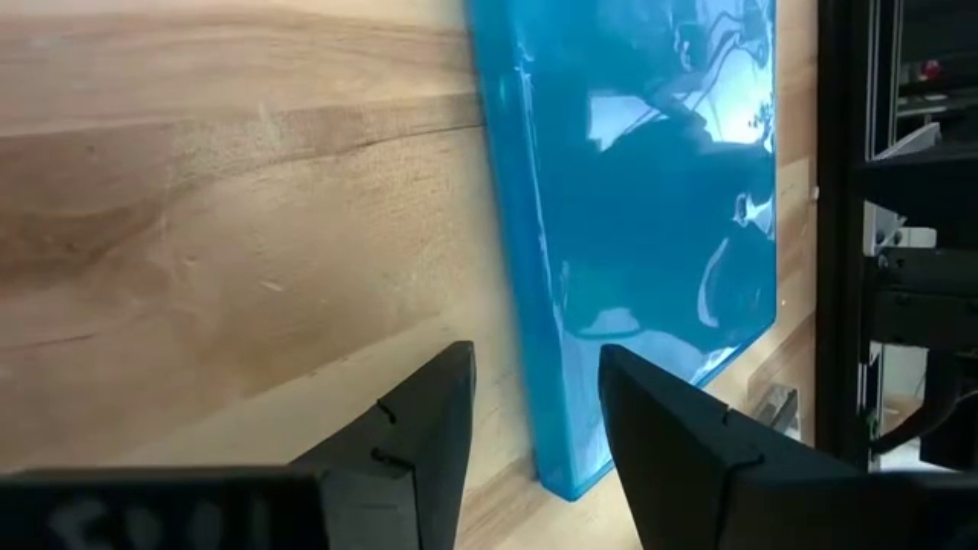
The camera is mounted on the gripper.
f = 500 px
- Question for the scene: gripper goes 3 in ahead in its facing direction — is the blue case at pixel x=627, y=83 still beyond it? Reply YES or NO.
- NO.
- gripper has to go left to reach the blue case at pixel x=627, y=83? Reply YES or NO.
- NO.
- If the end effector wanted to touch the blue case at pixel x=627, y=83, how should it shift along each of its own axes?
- 1.0 in to the right; 2.3 in up; 1.6 in forward.
